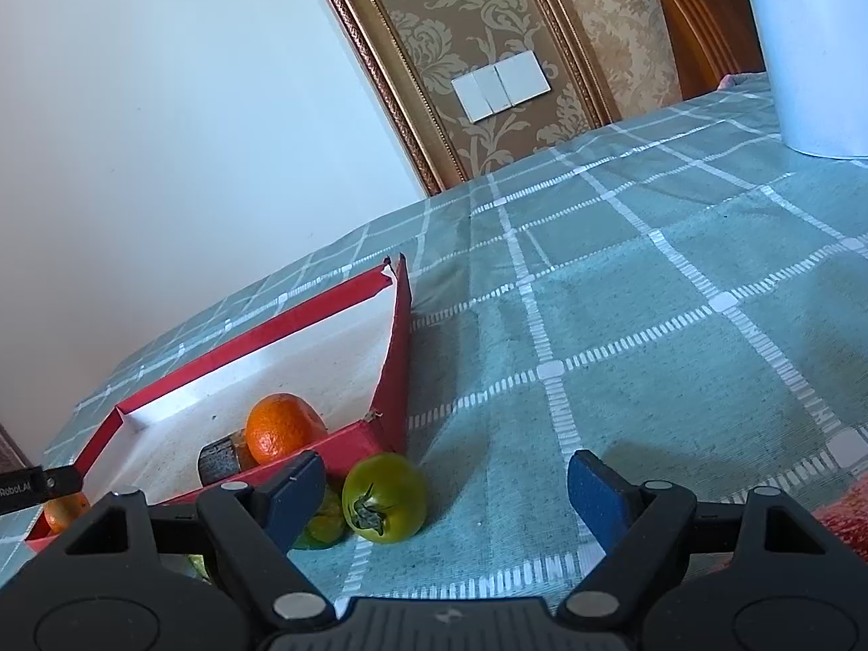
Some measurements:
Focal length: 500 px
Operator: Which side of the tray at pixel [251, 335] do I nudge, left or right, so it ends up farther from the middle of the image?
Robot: right
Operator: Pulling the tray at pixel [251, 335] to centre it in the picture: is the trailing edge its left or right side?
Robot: left
